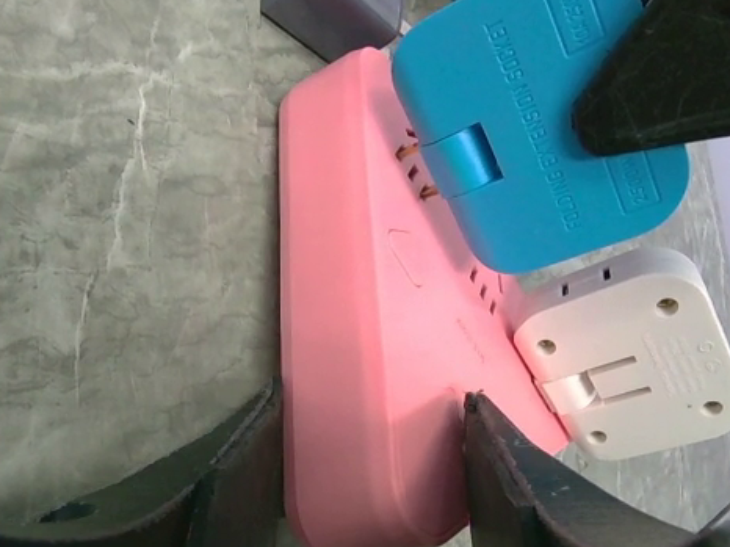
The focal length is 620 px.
> Which way, left or right in the camera's view, would the white adapter at pixel (622, 345) move if kicked on the side turned toward the pink power strip at pixel (393, 317)?
right
> If the white adapter at pixel (622, 345) is nudged a bit to the right in the camera view, does the horizontal gap between it and the pink power strip at pixel (393, 317) shrink?
no
